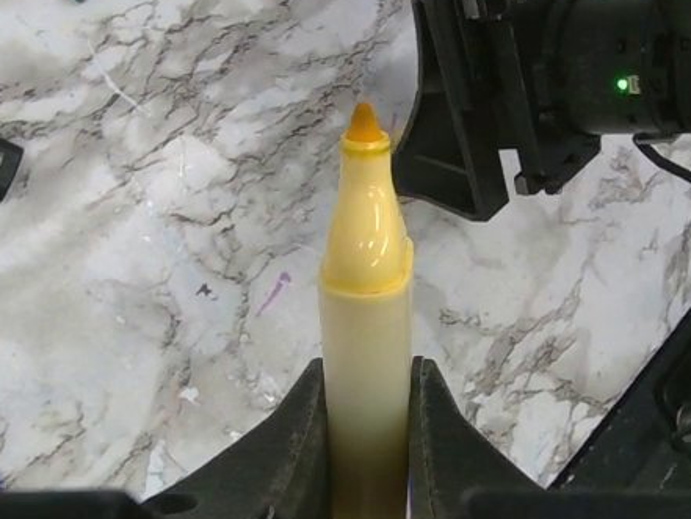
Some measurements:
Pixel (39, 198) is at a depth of 28.7 cm.
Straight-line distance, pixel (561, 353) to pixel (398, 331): 33.9 cm.
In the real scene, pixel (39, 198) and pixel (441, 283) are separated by 20.2 cm, point to point.
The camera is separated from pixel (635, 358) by 44.8 cm.
